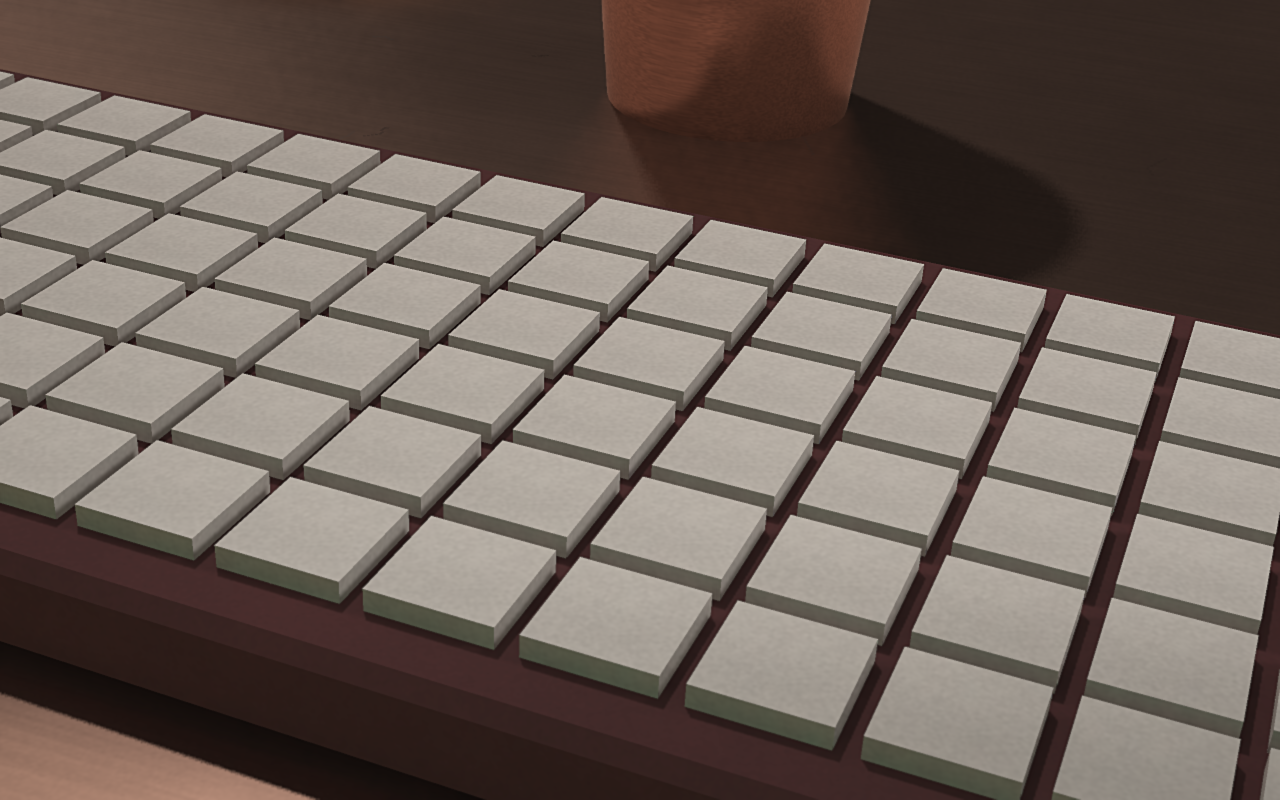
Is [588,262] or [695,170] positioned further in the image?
[695,170]

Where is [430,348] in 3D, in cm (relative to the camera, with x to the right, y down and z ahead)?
(-2.9, -0.7, 25.1)

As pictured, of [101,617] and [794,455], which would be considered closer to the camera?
[101,617]

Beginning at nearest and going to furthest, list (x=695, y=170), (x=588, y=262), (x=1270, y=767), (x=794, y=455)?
(x=1270, y=767)
(x=794, y=455)
(x=588, y=262)
(x=695, y=170)

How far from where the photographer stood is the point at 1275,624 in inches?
8.03

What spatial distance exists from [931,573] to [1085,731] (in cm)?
3.3

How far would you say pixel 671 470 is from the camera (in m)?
0.221

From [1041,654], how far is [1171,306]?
0.131 metres

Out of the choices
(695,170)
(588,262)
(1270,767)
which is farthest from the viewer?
(695,170)

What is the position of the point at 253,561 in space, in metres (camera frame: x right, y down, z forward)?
(-0.043, 0.018, 0.201)

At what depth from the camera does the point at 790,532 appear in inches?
8.27

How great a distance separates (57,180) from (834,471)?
0.142 meters

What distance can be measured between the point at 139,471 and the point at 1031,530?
10.7cm

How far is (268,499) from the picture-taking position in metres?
0.211

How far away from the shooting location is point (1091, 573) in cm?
20.7

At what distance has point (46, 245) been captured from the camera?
0.270 m

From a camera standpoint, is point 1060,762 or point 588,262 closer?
point 1060,762

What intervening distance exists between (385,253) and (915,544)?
0.102m

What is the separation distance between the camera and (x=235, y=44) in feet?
1.307

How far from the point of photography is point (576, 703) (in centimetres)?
18.6

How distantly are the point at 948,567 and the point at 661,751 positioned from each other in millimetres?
45

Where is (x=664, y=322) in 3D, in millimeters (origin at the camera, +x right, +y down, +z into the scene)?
(4, -11, 257)

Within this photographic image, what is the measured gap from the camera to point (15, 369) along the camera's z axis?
23.4 cm
